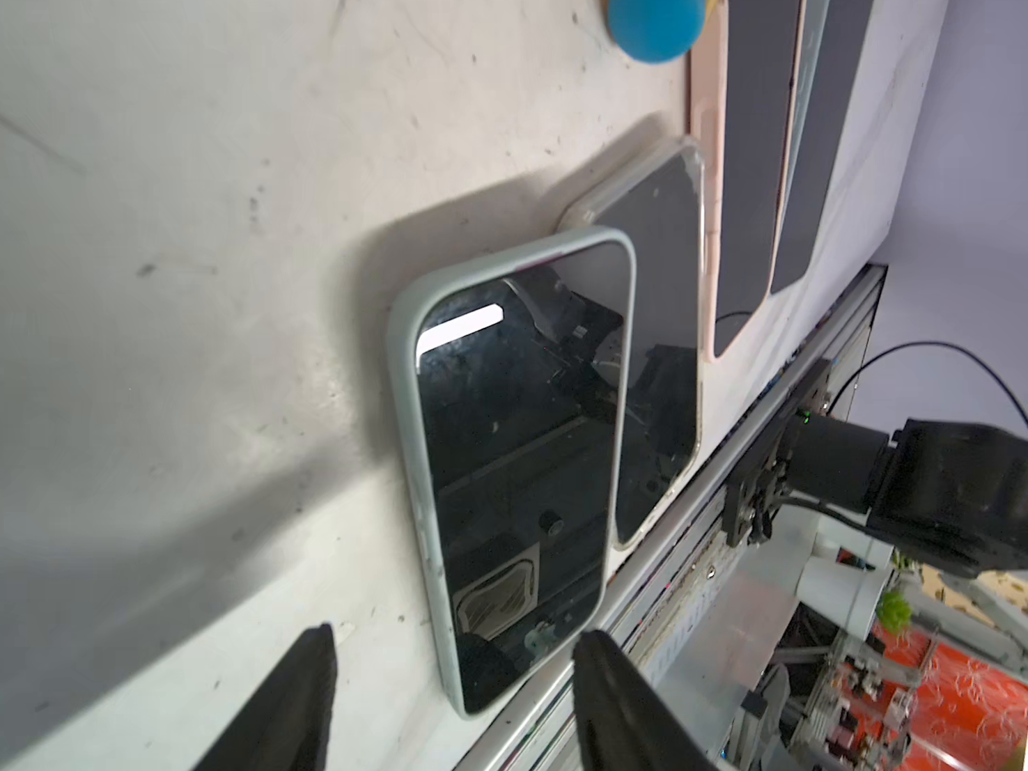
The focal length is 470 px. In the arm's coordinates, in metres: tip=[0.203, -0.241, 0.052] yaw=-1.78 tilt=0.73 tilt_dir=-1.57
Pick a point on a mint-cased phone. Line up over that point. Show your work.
Mint-cased phone: pixel (512, 469)
Spot straight below the gripper: (362, 556)
Offset right in the image ≈ 0.042 m
Offset up in the image ≈ 0.015 m
Image right, in the arm's axes = (cos(yaw), sin(yaw)) = (cos(-1.78), sin(-1.78)) = (-0.208, -0.978)
Image up, in the arm's axes = (-sin(yaw), cos(yaw)) = (0.978, -0.208)
Move = offset right · image right + offset up · image up = 0.042 · (-0.208, -0.978) + 0.015 · (0.978, -0.208) = (0.006, -0.044) m
Goal = tip + move = (0.203, -0.241) + (0.006, -0.044) = (0.209, -0.285) m
Distance to move = √(0.006² + (-0.044)²) = 0.044 m
Lined up before the move (within 0.02 m)? 0.044 ≥ 0.02, so no
